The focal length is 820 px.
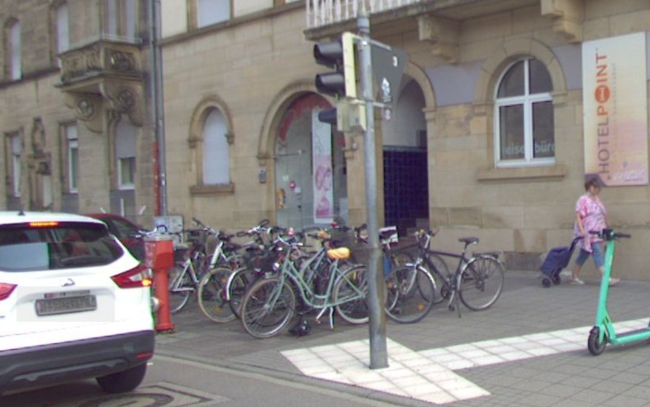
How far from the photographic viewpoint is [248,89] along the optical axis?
1926 centimetres

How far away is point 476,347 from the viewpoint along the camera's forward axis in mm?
8319

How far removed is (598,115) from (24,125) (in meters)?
21.5

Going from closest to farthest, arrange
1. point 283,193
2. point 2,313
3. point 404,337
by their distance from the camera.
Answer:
point 2,313 → point 404,337 → point 283,193

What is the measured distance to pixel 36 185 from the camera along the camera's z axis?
28.7 m

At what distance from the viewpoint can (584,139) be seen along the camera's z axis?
12459mm

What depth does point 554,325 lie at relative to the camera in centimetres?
906

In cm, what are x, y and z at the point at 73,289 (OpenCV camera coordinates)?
(-166, 57, 591)

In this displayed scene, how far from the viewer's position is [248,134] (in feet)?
63.2

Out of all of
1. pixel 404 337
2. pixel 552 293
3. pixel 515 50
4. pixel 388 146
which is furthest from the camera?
pixel 388 146

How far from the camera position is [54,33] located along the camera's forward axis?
27.3 metres

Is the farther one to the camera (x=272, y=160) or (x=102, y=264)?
(x=272, y=160)

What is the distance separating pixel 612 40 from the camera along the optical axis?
12006 millimetres

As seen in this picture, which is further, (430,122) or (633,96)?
(430,122)

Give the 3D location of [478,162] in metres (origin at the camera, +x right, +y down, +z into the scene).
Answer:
(2.68, -0.70, 14.10)

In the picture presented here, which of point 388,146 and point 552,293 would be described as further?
point 388,146

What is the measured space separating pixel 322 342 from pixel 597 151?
223 inches

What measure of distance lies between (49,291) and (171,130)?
1637cm

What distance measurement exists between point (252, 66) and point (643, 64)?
9.80 m

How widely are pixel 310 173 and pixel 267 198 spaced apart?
4.65 feet

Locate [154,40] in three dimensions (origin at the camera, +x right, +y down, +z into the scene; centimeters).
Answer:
(-428, -409, 2229)

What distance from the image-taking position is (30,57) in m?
28.3

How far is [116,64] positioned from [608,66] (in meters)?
14.4
